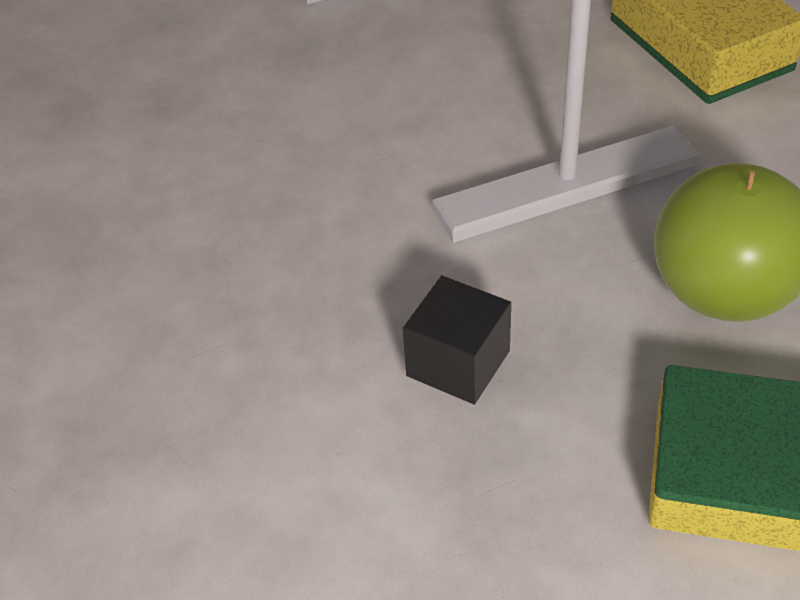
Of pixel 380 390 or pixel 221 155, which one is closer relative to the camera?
pixel 380 390

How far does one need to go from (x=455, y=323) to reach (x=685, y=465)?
0.424 feet

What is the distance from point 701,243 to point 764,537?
5.66 inches

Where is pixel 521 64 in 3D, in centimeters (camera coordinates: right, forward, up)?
(8.1, 76.6, 15.8)

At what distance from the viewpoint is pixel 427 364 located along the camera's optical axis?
22.66 inches

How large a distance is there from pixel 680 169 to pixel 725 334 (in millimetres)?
127

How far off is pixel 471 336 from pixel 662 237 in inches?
4.50

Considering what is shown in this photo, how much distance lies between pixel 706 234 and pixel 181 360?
0.278 m

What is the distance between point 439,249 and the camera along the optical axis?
2.146 ft

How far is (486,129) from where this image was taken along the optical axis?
723 millimetres

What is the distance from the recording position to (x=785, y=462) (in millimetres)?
510

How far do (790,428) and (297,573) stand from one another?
0.234m

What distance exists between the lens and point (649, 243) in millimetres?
649

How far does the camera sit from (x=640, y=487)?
1.779 ft

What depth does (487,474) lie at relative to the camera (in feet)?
1.809

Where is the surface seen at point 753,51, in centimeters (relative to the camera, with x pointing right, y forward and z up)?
(22.0, 71.2, 15.5)

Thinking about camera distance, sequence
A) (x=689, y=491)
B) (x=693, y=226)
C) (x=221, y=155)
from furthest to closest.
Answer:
(x=221, y=155), (x=693, y=226), (x=689, y=491)

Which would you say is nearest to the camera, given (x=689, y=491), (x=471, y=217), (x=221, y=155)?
(x=689, y=491)

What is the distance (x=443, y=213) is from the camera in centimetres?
65.8

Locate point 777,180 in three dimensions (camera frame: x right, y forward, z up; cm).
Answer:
(18.9, 57.1, 6.0)

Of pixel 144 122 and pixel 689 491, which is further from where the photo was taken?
pixel 144 122

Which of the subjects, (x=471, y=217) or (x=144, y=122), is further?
(x=144, y=122)

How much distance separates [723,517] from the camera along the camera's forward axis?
507mm
